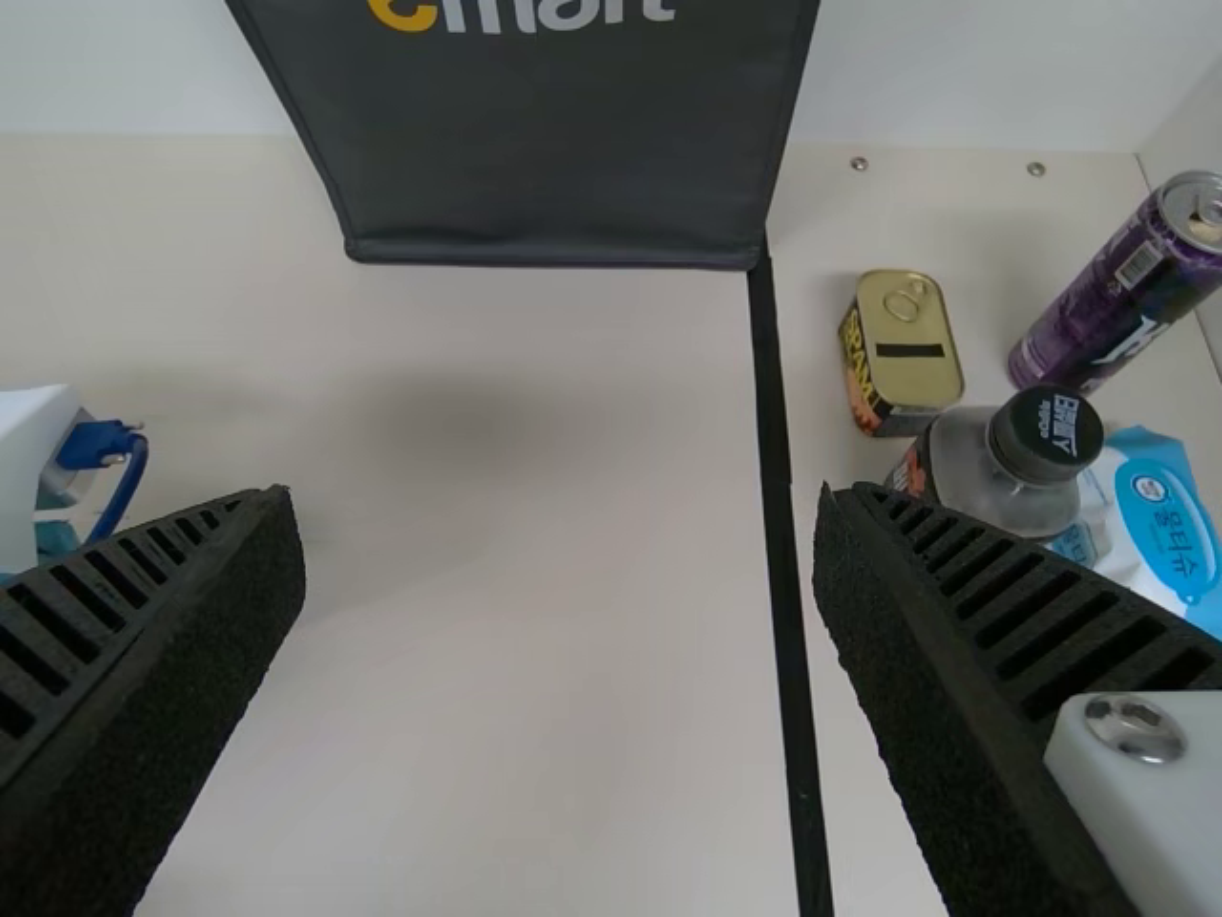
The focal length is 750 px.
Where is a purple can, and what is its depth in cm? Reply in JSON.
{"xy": [1156, 272], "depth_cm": 39.1}
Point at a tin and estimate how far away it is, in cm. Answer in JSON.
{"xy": [898, 342], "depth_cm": 47.2}
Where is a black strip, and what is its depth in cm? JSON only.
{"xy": [812, 870], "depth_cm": 38.6}
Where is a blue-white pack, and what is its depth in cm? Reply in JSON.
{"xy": [1142, 530], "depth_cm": 41.2}
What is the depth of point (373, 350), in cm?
51.5
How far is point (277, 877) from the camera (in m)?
0.38
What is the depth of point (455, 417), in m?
0.49
